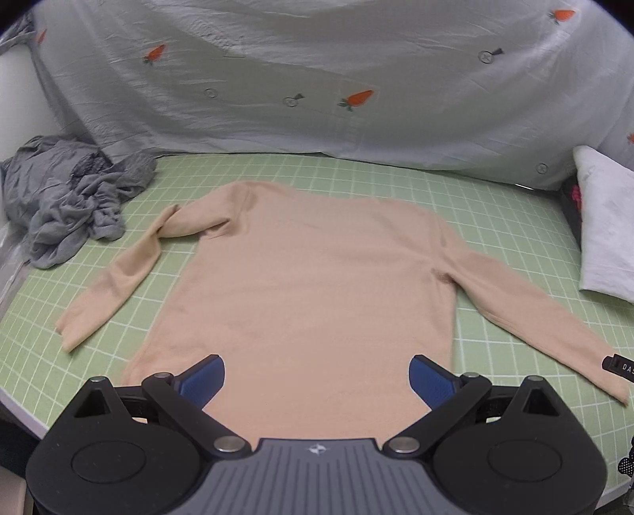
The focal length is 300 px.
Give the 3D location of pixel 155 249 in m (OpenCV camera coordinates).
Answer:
(-0.253, -0.064, 0.415)

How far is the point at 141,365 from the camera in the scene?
30.2 cm

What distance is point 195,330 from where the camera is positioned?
1.096 feet

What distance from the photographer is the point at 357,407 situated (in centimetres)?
27.8

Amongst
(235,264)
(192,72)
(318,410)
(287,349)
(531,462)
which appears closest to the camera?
(531,462)

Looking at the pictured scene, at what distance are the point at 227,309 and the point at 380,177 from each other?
40.5cm

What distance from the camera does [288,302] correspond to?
1.175 ft

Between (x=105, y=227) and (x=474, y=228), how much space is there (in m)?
0.670

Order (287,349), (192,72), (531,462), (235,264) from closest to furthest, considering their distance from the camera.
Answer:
(531,462), (287,349), (235,264), (192,72)

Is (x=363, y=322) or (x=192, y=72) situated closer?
(x=363, y=322)

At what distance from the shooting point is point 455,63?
14.61 inches

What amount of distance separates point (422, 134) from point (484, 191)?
185mm

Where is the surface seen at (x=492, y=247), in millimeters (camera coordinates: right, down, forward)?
(299, -72, 433)

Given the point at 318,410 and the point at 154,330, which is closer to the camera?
the point at 318,410

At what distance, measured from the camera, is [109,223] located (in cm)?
44.8

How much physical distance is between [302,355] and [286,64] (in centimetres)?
51.3

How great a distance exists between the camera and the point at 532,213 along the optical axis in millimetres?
511

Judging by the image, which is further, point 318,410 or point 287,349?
point 287,349

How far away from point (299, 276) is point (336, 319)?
80 millimetres

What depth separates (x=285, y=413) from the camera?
27.3cm

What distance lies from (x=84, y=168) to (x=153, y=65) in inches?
11.57

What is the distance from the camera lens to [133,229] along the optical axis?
0.468 m

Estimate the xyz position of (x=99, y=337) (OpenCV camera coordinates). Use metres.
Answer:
(-0.298, 0.066, 0.324)
